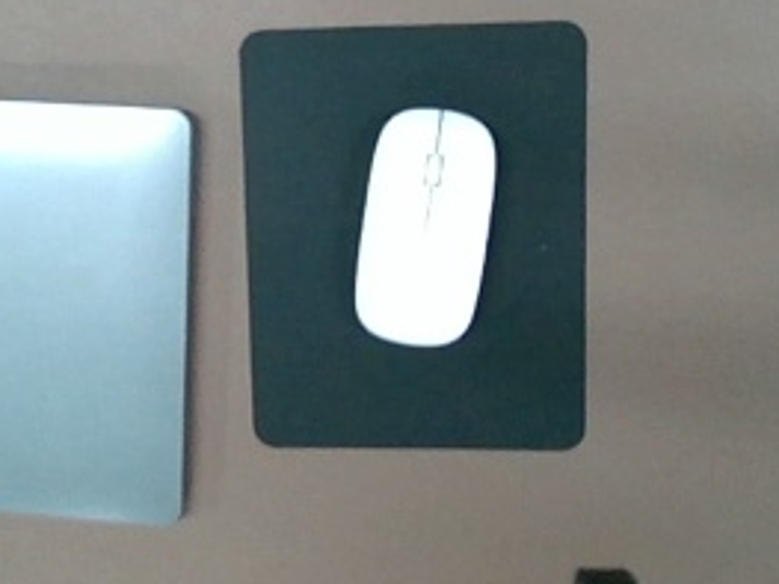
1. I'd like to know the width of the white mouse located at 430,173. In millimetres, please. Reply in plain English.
Side to side, the width of the white mouse located at 430,173 is about 56 mm.
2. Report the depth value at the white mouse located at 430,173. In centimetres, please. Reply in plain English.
The white mouse located at 430,173 lies at roughly 52.8 cm from the camera.
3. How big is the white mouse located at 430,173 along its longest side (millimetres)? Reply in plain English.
End to end, the white mouse located at 430,173 spans about 112 mm.
